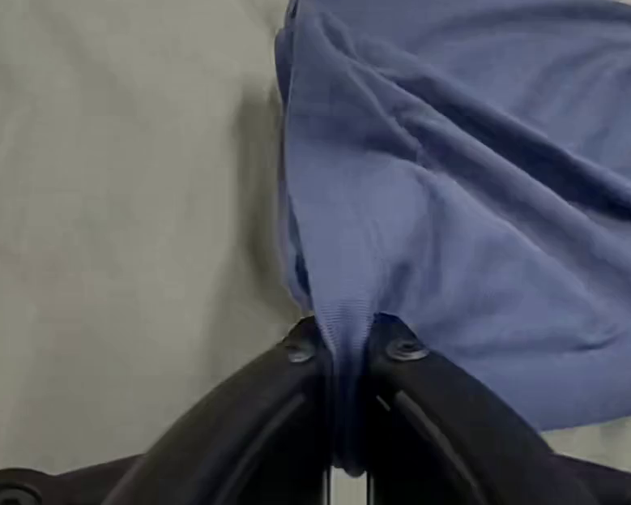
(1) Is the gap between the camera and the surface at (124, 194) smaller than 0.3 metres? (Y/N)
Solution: Y
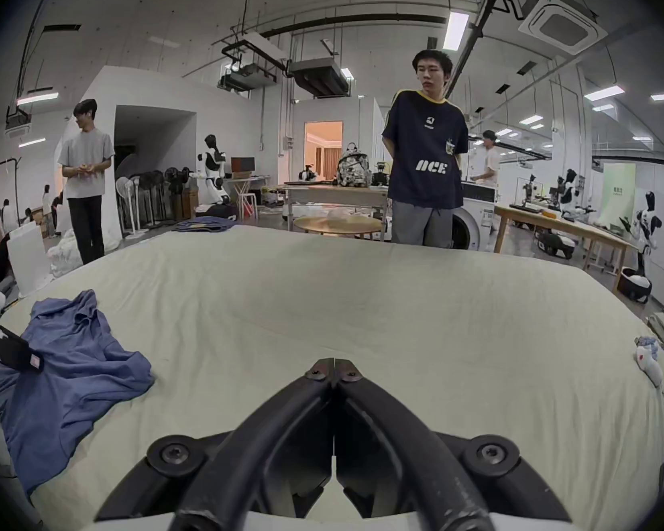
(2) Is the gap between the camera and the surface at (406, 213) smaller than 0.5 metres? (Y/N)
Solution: N
